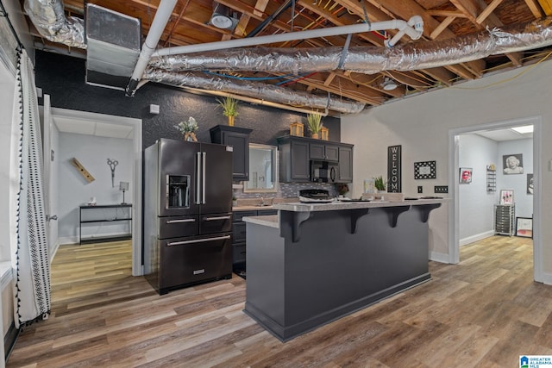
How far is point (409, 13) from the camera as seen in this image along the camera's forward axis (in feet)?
9.00

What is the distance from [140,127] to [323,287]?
320cm

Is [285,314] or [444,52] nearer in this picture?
[285,314]

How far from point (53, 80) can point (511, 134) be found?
28.2 ft

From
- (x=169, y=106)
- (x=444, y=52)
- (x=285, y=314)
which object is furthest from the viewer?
(x=169, y=106)

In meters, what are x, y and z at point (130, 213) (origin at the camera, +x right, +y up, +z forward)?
(-3.61, -0.73, 6.87)

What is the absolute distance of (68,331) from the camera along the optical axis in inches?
94.1

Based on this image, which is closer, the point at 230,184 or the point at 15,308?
the point at 15,308

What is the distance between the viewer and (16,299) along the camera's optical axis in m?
2.31

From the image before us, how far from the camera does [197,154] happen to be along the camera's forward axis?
346cm

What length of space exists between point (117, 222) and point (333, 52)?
634 cm

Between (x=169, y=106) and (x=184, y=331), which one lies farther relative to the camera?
(x=169, y=106)

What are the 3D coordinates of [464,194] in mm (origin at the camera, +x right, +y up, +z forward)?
(4073, -224, 5984)

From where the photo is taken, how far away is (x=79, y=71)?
3480mm

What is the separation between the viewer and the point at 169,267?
325cm

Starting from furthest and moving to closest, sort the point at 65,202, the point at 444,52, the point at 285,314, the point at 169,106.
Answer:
the point at 65,202
the point at 169,106
the point at 444,52
the point at 285,314

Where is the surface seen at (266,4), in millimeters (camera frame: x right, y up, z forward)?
(-89, 1617, 2496)

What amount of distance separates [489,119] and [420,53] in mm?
1807

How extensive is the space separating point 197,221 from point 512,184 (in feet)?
25.5

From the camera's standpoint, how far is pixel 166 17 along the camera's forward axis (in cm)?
202

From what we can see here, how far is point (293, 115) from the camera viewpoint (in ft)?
18.0

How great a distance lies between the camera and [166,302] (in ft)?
9.83

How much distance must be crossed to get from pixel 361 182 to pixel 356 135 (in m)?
0.99
